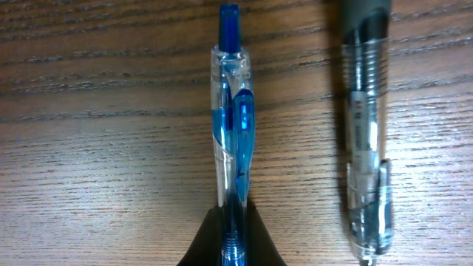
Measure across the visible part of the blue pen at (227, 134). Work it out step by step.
Physical size ≈ 1.3 cm
Edges: (213, 135), (254, 134)
Apparent size = √((254 - 213)² + (135 - 134)²) = 41 px
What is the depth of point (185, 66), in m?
0.07
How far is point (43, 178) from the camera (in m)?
0.10
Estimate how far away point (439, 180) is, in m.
0.08
